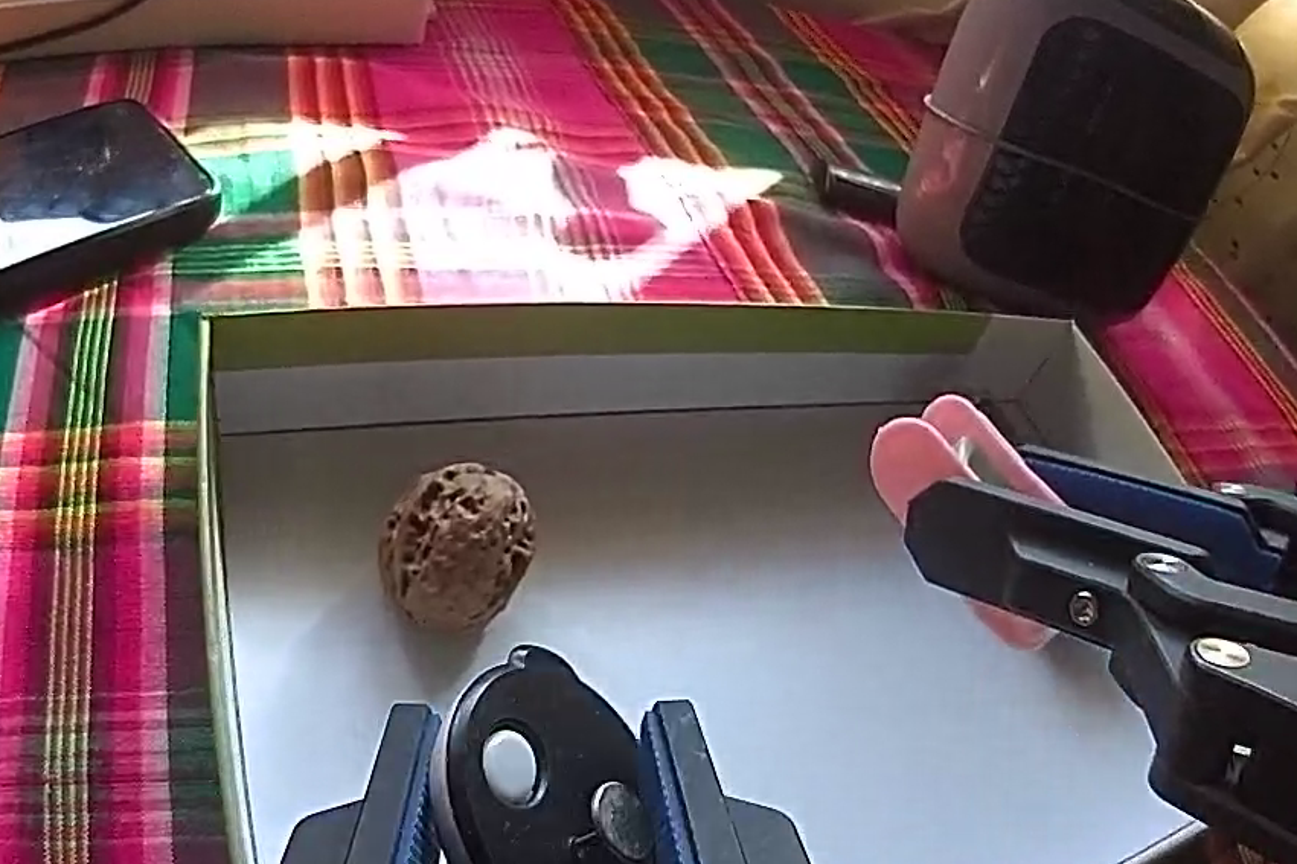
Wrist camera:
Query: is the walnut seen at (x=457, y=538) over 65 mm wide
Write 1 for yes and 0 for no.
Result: 0
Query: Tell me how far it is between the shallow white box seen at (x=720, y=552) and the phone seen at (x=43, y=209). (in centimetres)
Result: 19.8 cm
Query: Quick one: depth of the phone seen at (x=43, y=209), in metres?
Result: Looks like 0.222 m.
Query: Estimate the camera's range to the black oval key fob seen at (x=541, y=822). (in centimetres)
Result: Around 10.6 cm.
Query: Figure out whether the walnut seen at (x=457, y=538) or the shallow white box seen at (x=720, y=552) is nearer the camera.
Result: Pretty sure it's the walnut.
